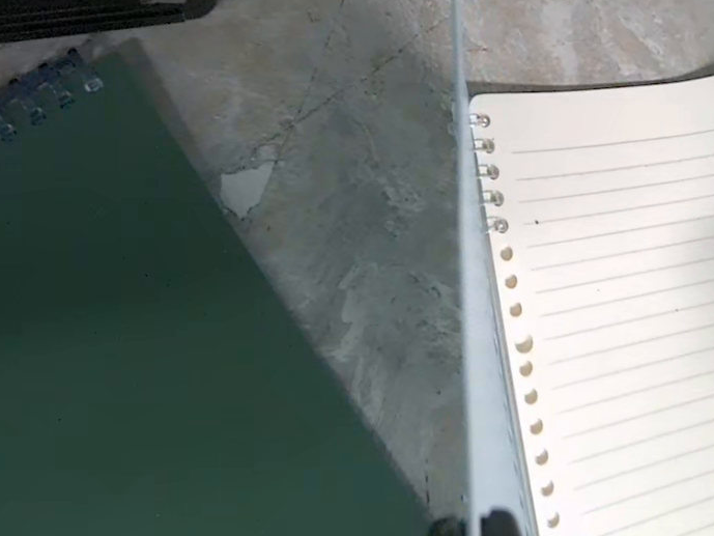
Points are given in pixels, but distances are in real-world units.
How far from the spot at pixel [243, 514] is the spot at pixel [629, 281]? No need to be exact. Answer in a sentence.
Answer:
The direct distance between the spot at pixel [629, 281] and the spot at pixel [243, 514] works out to 15 centimeters.
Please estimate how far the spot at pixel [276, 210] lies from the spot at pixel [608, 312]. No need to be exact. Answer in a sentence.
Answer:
Between the spot at pixel [276, 210] and the spot at pixel [608, 312], the distance is 13 centimeters.
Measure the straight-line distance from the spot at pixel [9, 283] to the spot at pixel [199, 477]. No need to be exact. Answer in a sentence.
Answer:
The spot at pixel [199, 477] lies at a distance from the spot at pixel [9, 283] of about 8 centimeters.
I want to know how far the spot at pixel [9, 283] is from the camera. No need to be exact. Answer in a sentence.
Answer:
Along the camera's viewing axis, the spot at pixel [9, 283] is 24 centimeters out.
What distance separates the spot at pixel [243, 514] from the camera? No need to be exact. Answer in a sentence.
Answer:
The spot at pixel [243, 514] sits 24 centimeters from the camera.
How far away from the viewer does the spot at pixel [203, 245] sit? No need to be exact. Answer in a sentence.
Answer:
The distance from the camera to the spot at pixel [203, 245] is 25 centimeters.
